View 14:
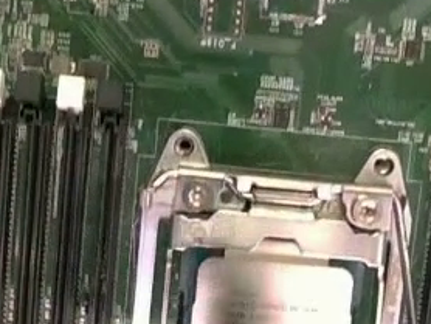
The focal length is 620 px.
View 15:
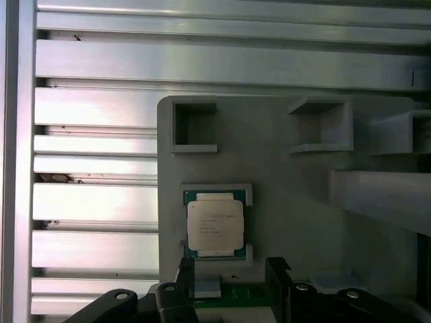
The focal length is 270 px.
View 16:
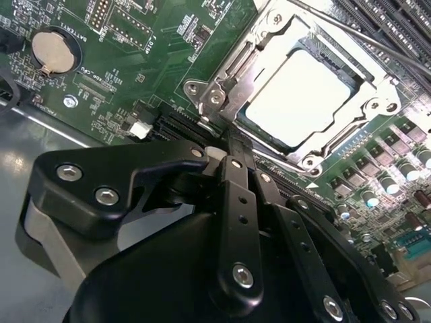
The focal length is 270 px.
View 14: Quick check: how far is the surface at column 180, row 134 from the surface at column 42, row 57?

Estimated: 0.044 m.

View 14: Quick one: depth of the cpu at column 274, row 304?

About 0.171 m.

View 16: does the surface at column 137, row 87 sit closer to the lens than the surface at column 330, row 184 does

Yes.

